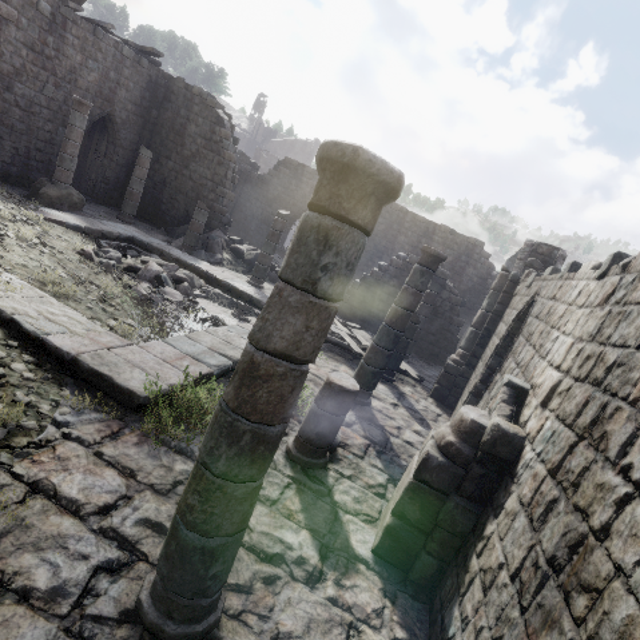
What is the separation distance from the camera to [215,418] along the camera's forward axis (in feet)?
10.6

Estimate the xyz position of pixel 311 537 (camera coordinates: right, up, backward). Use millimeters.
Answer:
(-84, -2756, -5243)

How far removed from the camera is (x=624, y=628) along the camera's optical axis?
1881 mm

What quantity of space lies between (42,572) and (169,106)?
920 inches

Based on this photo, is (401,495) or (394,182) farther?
(401,495)

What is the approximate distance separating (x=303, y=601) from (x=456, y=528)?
1.93m

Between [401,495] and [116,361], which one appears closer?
[401,495]

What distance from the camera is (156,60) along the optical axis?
22598 millimetres

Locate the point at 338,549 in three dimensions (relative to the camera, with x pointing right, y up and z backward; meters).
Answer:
(0.25, -2.92, -5.22)

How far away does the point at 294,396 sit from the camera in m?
3.18

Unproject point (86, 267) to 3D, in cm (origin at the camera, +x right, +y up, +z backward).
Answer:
(-579, 126, -1138)

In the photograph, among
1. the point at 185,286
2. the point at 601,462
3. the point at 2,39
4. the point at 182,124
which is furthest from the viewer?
the point at 182,124

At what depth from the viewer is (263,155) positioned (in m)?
56.8

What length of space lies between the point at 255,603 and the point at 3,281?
7092 mm

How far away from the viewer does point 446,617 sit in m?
4.13

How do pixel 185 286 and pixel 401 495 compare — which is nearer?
pixel 401 495

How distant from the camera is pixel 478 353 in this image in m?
12.9

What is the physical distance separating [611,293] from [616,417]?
6.80 feet

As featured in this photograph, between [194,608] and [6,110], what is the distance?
19902mm

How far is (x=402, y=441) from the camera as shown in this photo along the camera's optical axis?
9.07 meters

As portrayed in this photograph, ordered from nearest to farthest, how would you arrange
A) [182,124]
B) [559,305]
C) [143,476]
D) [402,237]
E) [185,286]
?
[143,476] → [559,305] → [185,286] → [182,124] → [402,237]

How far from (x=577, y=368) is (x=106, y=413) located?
591cm

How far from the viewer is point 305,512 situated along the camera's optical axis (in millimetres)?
5673
